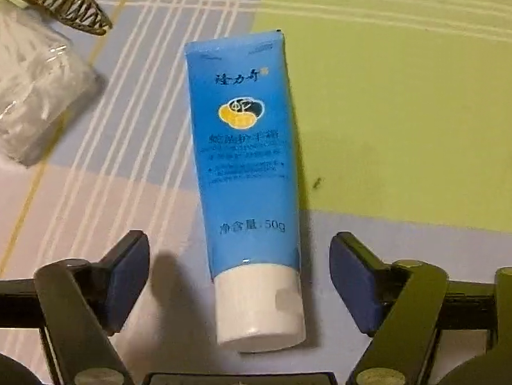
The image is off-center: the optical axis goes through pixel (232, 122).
Using a camera-centered coordinate system with x right, y down, z forward, where is the blue hand cream tube, in cm?
(0.1, -0.1, 18.6)

